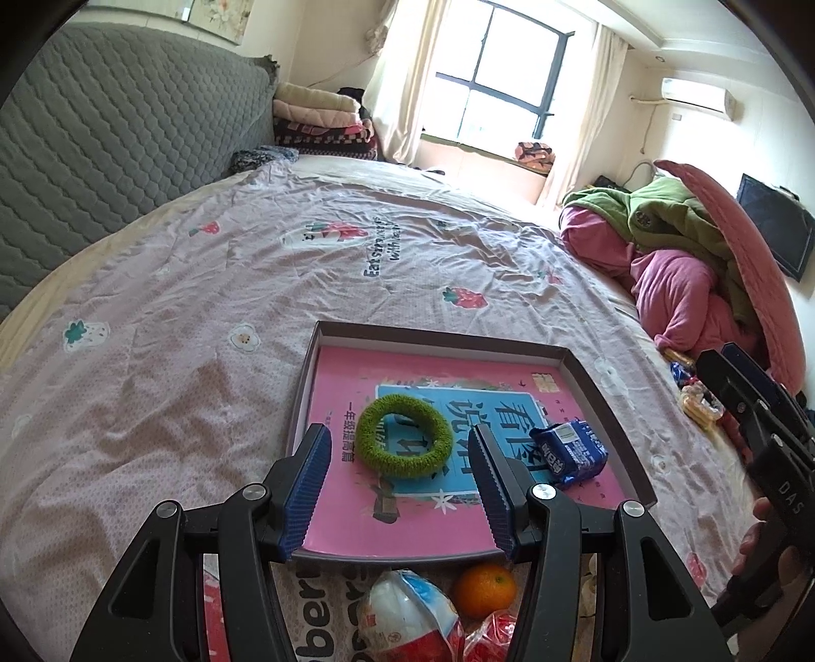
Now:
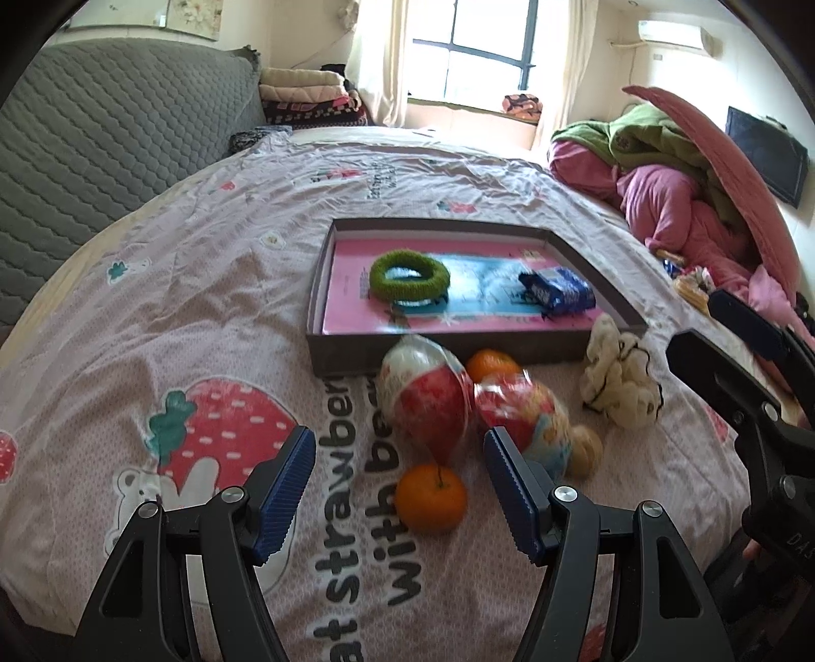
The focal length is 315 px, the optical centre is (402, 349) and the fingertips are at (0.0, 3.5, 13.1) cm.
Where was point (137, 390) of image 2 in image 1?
[94, 543]
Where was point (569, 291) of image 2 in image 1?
[584, 462]
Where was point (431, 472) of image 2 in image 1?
out of view
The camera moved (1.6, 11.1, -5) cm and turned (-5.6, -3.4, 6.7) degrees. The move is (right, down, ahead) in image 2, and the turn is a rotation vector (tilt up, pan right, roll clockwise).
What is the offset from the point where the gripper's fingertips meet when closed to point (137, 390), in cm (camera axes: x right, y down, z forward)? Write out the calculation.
Match in image 1: (94, 543)
Lens distortion: too large to triangulate
Depth ≈ 17.2 cm
Right of the camera ≈ -19.8 cm
Down from the camera ≈ 3.1 cm
From the fingertips = (right, down, depth) − fingertips = (-19.8, 3.1, 17.2) − (0.0, 3.5, 13.1) = (-19.8, -0.4, 4.1) cm
Would closing now pinch that exact spot? no
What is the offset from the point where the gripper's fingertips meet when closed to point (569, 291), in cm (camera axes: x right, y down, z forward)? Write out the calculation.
Match in image 1: (584, 462)
Lens distortion: too large to triangulate
Depth ≈ 26.9 cm
Right of the camera ≈ 16.1 cm
Down from the camera ≈ -5.6 cm
From the fingertips = (right, down, depth) − fingertips = (16.1, -5.6, 26.9) − (0.0, 3.5, 13.1) = (16.1, -9.1, 13.8) cm
Would closing now pinch that exact spot? no
